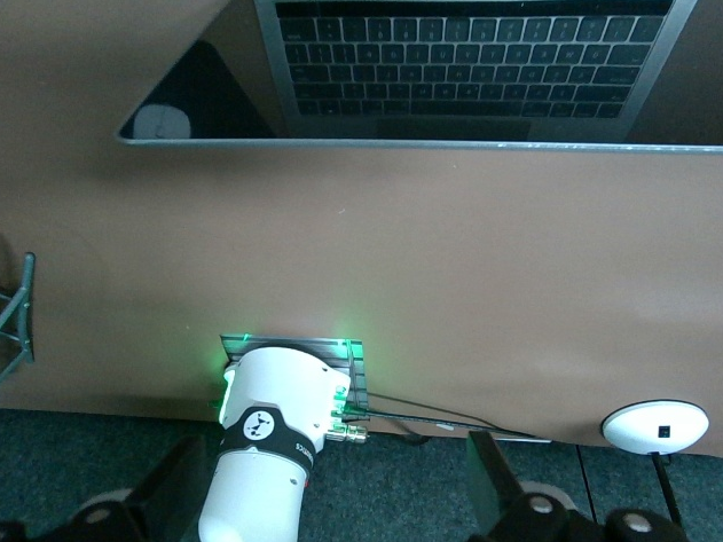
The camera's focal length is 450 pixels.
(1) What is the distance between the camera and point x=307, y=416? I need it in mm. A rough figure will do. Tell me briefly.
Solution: It's roughly 575 mm from the lens.
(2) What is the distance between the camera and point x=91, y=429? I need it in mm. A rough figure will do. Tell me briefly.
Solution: It's roughly 832 mm from the lens.
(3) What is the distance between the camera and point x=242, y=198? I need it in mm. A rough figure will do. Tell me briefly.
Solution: It's roughly 445 mm from the lens.
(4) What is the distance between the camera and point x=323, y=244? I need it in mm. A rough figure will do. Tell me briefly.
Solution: It's roughly 476 mm from the lens.
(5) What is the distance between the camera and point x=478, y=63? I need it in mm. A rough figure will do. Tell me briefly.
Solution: It's roughly 336 mm from the lens.
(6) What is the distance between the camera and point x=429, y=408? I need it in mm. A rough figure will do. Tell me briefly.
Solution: It's roughly 688 mm from the lens.
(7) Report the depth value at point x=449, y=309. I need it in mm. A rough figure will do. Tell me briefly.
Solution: Estimated at 525 mm.
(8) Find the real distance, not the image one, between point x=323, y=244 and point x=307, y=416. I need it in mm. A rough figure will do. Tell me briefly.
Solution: It's about 240 mm.
